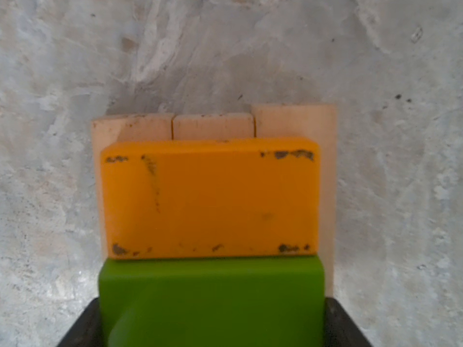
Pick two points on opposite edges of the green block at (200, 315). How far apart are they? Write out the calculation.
Actual size ≈ 5.8 cm
Edge pixels: (102, 317), (323, 313)
Apparent size = √((323 − 102)² + (317 − 313)²) = 221 px
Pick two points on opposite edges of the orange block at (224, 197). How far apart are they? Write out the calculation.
Actual size ≈ 5.6 cm
Edge pixels: (103, 200), (318, 195)
Apparent size = √((318 − 103)² + (200 − 195)²) = 215 px
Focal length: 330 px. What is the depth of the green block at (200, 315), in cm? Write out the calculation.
Depth = focal length × actual size / apparent size = 330 × 5.8 / 221 = 8.7 cm
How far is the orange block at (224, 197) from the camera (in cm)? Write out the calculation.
Depth = focal length × actual size / apparent size = 330 × 5.6 / 215 = 8.6 cm
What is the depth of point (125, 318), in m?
0.084
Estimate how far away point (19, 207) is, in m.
0.116
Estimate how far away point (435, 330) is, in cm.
12.4
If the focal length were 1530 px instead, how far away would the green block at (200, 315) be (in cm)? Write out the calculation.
Depth = focal length × actual size / apparent size = 1530 × 5.8 / 221 = 40.2 cm
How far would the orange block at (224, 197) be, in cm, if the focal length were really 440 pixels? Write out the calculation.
Depth = focal length × actual size / apparent size = 440 × 5.6 / 215 = 11.5 cm
